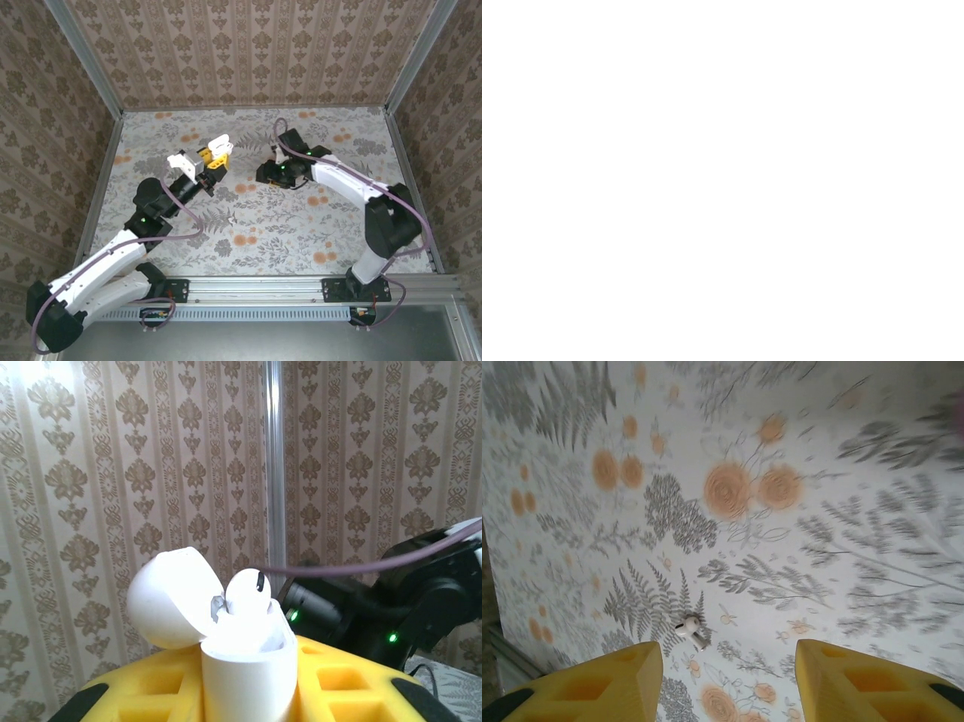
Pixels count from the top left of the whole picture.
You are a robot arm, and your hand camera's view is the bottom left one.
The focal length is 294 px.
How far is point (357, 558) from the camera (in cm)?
78.3
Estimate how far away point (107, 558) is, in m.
0.592
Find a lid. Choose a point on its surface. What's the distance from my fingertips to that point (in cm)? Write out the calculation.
Where the fingertips would meet: at (249, 649), depth: about 9.4 cm
Lid: at (170, 597), depth: about 5.5 cm
Ahead = object depth - fingertip depth = 5.5 - 9.4 = -3.9 cm
Right of the fingertips: about -1.5 cm
Down from the fingertips: about -2.4 cm
Straight-line distance = sqrt(ahead^2 + right^2 + down^2) = sqrt((-3.9)^2 + (-1.5)^2 + (-2.4)^2) = 4.8 cm
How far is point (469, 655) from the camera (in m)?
0.645
